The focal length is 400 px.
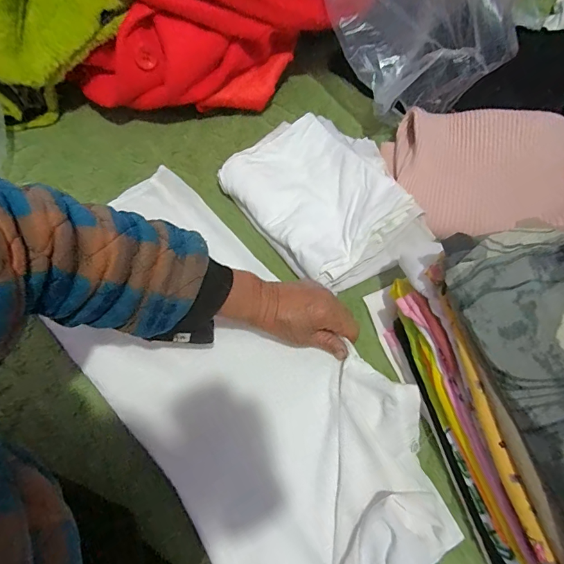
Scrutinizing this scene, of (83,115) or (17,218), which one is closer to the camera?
(17,218)

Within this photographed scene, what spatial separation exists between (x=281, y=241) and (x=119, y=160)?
0.284 meters

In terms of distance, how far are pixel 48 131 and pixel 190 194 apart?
0.251 metres

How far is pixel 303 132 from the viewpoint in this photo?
1.848 ft

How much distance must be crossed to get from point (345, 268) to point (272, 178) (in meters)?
0.166

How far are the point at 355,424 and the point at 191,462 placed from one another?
0.172 metres

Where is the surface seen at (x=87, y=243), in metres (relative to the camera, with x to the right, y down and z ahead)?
(-0.137, -0.027, 0.280)

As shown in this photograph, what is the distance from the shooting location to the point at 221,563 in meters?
0.378

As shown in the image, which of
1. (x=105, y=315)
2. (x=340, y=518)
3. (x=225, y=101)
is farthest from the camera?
(x=225, y=101)

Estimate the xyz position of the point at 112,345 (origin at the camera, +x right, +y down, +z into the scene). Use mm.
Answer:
(-192, 73, 452)

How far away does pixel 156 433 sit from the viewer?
41.7cm

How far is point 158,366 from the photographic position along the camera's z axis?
44.1 centimetres

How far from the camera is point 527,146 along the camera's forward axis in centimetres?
52.9

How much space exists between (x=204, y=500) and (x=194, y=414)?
83 mm

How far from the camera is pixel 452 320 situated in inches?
13.94

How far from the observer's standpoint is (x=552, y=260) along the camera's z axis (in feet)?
1.025

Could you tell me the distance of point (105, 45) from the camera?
1.734ft

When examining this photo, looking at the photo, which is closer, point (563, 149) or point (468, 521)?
point (468, 521)

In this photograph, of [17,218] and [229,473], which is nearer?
[17,218]

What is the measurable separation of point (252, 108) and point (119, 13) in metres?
0.209

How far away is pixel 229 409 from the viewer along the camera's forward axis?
423 mm

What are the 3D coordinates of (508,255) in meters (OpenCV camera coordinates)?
(0.181, -0.021, 0.318)

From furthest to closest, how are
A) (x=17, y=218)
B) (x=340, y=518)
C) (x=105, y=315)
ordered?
1. (x=340, y=518)
2. (x=105, y=315)
3. (x=17, y=218)
